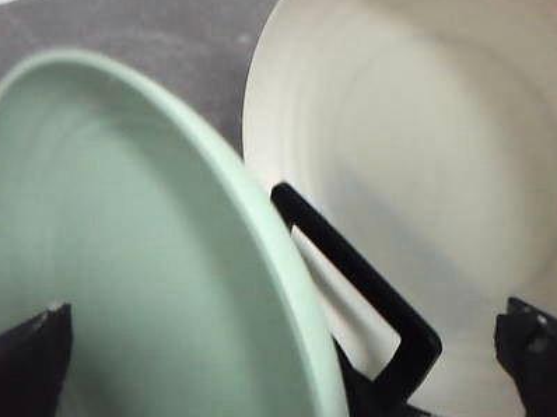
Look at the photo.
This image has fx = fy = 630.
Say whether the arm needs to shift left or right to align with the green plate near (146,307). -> left
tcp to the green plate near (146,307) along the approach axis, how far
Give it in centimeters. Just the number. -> 8.6
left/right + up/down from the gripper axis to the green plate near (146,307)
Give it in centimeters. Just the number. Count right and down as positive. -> -5.1, 4.7
